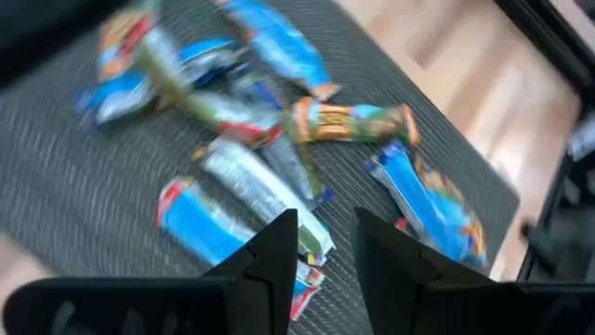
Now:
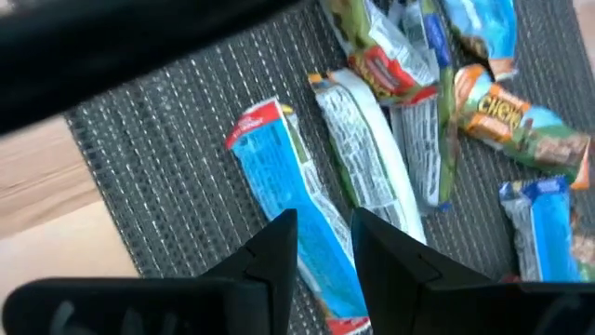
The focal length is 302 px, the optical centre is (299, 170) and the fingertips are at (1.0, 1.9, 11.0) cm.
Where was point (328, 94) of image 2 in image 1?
[212, 159]
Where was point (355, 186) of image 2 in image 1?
[258, 210]
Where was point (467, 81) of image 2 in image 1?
[302, 109]
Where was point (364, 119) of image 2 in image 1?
[242, 165]
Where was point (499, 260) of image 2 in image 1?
[387, 211]
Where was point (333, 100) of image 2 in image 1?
[217, 162]
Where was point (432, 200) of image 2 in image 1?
[310, 197]
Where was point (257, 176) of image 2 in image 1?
[186, 233]
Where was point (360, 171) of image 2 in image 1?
[255, 200]
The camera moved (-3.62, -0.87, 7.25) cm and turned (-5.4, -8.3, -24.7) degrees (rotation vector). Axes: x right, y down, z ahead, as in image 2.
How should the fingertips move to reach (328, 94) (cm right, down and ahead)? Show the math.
Match in image 1: (212, 159)
Lens distortion: small
Without the rotation = (212, 159) rotated by (5.4, 8.3, 24.7) degrees = (274, 106)
Disparity in x = 274 - 328 = -54 px
Pixels from centre = 274 - 299 = -25 px
Depth = (focal length * move right - pixels from centre * move ahead) / disparity = (302 * (-3.62) - (-25) * 7.25) / (-54) = (-1093.24 - (-181.25)) / (-54) = -911.99 / (-54) = 16.9 cm
Right of the camera = (x - centre x) * depth / focal length = (328 - 299) * 16.9 / 302 = 1.6 cm
Down from the camera = (y - centre y) * depth / focal length = (94 - 170) * 16.9 / 302 = -4.3 cm
From the fingertips = (right, down, depth) - fingertips = (1.6, -4.3, 16.9) - (1.0, 1.9, 11.0) = (0.6, -6.2, 5.9) cm
If I closed now, would that point be between the fingertips? no
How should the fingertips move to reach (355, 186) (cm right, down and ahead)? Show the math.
Match in image 1: (258, 210)
Lens distortion: small
Without the rotation = (258, 210) rotated by (5.4, 8.3, 24.7) degrees = (294, 171)
Disparity in x = 294 - 355 = -61 px
Pixels from centre = 294 - 299 = -5 px
Depth = (focal length * move right - pixels from centre * move ahead) / disparity = (302 * (-3.62) - (-5) * 7.25) / (-61) = (-1093.24 - (-36.25)) / (-61) = -1056.99 / (-61) = 17.3 cm
Right of the camera = (x - centre x) * depth / focal length = (355 - 299) * 17.3 / 302 = 3.2 cm
Down from the camera = (y - centre y) * depth / focal length = (186 - 170) * 17.3 / 302 = 0.9 cm
From the fingertips = (right, down, depth) - fingertips = (3.2, 0.9, 17.3) - (1.0, 1.9, 11.0) = (2.2, -1.0, 6.3) cm
If I closed now, would that point be between the fingertips? no
